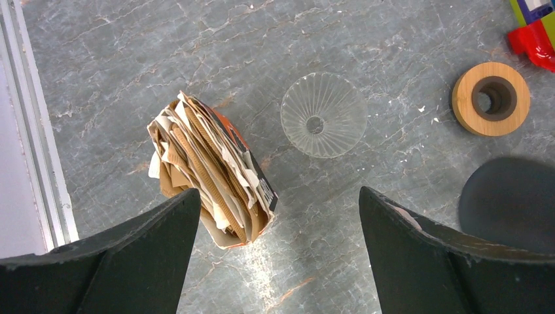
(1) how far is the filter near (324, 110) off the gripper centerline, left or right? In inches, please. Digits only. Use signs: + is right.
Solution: +2.3
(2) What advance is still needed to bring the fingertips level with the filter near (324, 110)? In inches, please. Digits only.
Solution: 7.9
